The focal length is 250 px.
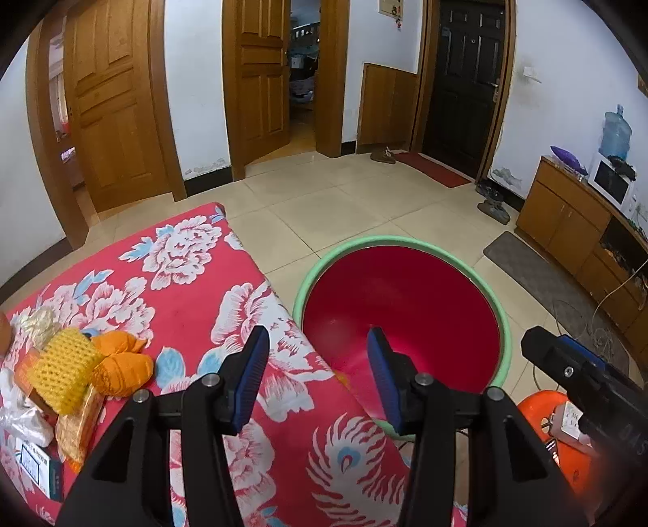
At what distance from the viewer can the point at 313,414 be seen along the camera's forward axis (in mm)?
152

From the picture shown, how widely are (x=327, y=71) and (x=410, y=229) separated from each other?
147.0 centimetres

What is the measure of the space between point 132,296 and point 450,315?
1.354ft

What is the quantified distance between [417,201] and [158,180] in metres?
1.851

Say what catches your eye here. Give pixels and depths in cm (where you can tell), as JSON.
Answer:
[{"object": "white bag", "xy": [20, 422]}, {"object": "flowered tablecloth", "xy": [195, 292], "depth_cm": 22.8}]

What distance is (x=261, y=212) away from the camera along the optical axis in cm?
135.2

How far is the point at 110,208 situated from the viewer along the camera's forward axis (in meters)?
1.439

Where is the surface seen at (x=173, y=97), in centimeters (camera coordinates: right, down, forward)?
(-87.9, -101.7, 102.5)

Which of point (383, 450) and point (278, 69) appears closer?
point (383, 450)

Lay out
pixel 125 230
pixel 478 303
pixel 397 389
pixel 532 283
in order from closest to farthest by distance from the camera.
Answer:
pixel 397 389 < pixel 478 303 < pixel 532 283 < pixel 125 230

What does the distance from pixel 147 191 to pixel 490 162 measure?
2841 mm

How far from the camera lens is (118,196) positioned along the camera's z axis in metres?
1.414

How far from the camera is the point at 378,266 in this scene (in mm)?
337

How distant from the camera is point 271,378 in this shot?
171 millimetres

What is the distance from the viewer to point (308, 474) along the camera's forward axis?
12.0 centimetres

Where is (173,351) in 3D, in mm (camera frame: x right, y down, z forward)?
(-127, 71, 178)

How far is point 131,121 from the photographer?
109.9 centimetres
